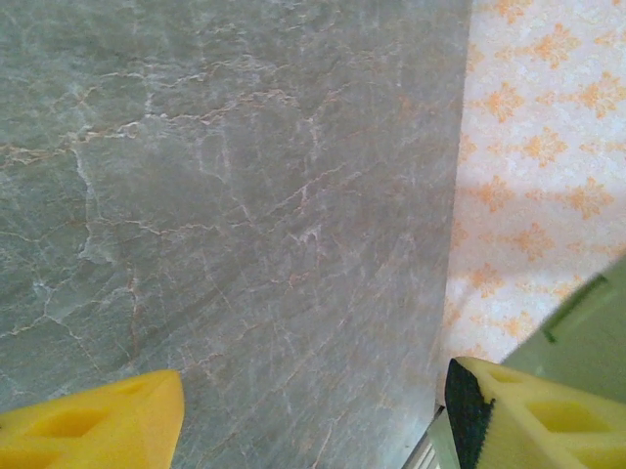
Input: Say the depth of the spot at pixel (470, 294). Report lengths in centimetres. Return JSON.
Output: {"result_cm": 63.7}
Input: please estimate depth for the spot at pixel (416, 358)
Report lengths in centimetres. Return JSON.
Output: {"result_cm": 48.7}
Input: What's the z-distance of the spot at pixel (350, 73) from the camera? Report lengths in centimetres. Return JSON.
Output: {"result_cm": 28.0}
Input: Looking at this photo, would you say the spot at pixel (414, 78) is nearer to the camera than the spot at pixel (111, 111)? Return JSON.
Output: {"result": false}
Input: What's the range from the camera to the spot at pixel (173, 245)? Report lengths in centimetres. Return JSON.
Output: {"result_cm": 17.4}
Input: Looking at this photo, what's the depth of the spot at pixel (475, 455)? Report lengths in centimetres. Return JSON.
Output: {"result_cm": 7.5}
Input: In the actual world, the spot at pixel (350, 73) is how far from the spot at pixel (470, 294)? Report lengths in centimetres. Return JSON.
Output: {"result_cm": 48.2}
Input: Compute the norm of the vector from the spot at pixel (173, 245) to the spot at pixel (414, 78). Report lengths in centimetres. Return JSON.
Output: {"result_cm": 30.6}
